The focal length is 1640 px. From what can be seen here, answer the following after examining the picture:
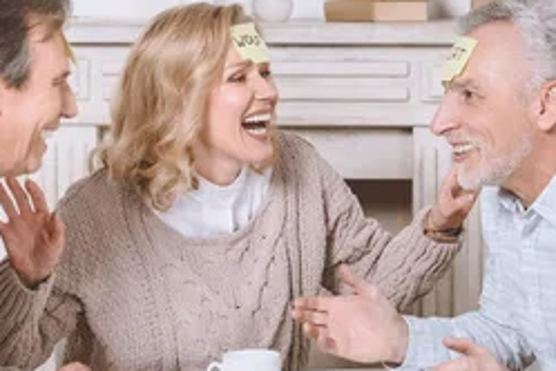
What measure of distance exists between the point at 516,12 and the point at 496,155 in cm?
25

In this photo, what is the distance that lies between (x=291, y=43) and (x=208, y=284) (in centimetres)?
112

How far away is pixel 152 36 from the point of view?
3.04 metres

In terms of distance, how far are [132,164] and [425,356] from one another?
2.15ft

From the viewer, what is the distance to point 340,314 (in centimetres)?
267

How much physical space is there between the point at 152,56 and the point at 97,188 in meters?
0.27

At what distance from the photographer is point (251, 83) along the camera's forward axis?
9.88 feet

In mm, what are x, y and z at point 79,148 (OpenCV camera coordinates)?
(-476, -88, 3952)

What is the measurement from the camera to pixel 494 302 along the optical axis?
9.25 feet

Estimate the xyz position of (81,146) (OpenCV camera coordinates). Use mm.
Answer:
(-471, -94, 3952)

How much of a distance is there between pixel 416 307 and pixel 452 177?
1176mm

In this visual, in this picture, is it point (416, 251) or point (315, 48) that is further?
point (315, 48)

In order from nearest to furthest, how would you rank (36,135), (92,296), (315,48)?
(36,135) < (92,296) < (315,48)

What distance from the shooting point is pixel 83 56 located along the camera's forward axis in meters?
3.92

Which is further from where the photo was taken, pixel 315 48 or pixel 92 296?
pixel 315 48

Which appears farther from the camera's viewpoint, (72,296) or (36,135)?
(72,296)

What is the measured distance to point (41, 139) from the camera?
2399 mm

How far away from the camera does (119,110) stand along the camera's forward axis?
3.09 meters

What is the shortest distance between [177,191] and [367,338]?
1.63 ft

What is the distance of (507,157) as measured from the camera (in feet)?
9.00

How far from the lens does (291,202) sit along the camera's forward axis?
3064 mm

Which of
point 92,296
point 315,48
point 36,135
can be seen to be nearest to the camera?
point 36,135

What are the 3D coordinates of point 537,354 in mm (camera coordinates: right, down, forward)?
(439, 286, 2777)
